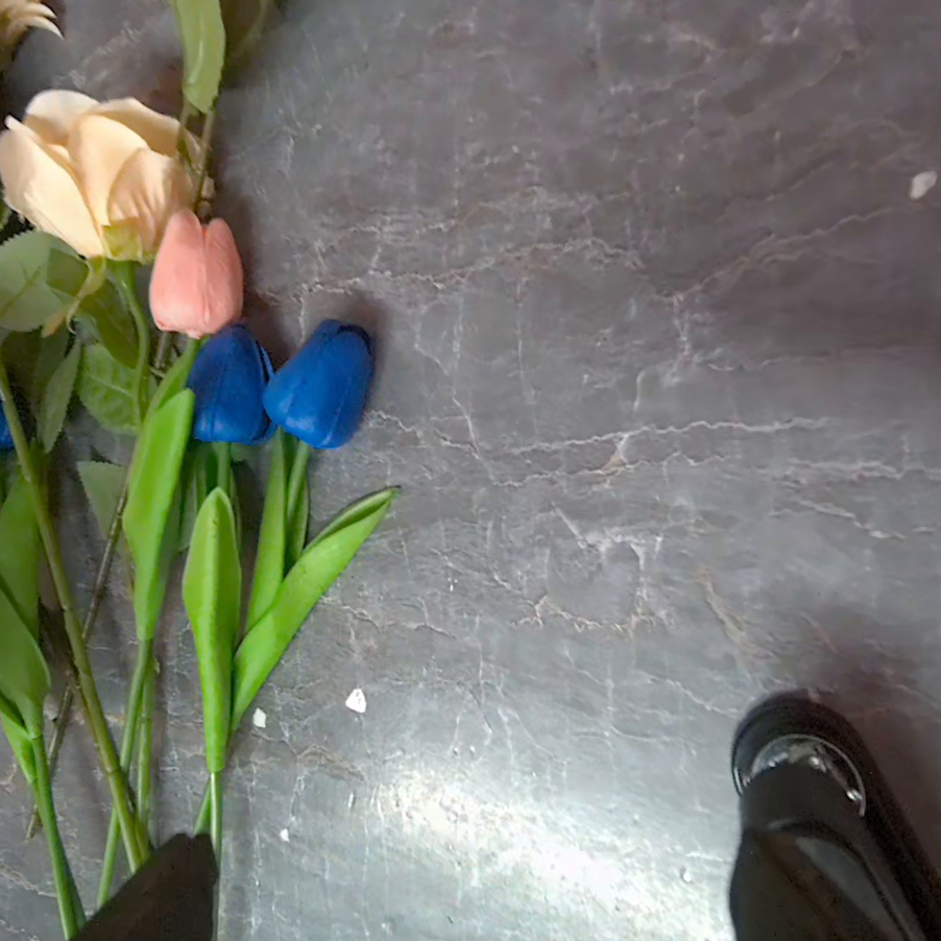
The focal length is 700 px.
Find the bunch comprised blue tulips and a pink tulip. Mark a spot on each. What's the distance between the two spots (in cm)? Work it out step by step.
Bunch comprised blue tulips: at (322, 385), depth ≈ 24.5 cm
Pink tulip: at (196, 275), depth ≈ 26.8 cm
Offset in the image plane ≈ 6.7 cm
Depth offset = 26.8 - 24.5 = 2.3 cm
Distance = √(offset in the image plane² + depth offset²) = √(6.7² + 2.3²) = 7.1 cm
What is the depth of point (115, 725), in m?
0.322
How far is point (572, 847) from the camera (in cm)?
23.4
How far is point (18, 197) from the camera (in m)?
0.264
